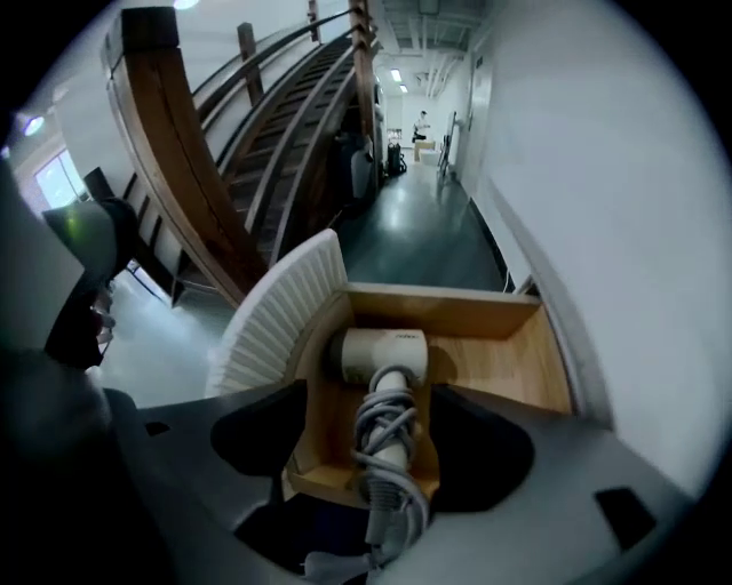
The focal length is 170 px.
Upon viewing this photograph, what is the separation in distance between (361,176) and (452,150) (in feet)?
8.916

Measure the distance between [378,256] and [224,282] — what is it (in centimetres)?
99.2

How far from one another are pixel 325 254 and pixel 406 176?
329.2cm

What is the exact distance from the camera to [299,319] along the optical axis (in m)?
0.173

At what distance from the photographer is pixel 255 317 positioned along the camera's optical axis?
119 millimetres

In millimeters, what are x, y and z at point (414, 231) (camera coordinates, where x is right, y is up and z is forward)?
(430, 575, 1436)

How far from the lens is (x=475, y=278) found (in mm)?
1035

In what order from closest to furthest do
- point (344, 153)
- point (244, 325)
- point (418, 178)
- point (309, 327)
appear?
1. point (244, 325)
2. point (309, 327)
3. point (344, 153)
4. point (418, 178)

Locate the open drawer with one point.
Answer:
(503, 354)

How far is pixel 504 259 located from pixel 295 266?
1.341m

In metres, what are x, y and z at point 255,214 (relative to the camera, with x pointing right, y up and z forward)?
(-0.426, 0.316, 0.556)

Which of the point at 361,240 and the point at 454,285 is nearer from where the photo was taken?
the point at 454,285

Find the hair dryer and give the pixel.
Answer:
(383, 357)

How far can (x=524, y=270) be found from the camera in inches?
30.01

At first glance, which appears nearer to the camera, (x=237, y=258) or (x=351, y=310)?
(x=351, y=310)

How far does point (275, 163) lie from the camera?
562 millimetres

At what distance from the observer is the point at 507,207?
95.3 centimetres

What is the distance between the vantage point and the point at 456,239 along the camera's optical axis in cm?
132.0

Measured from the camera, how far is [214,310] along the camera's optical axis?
1.072 m
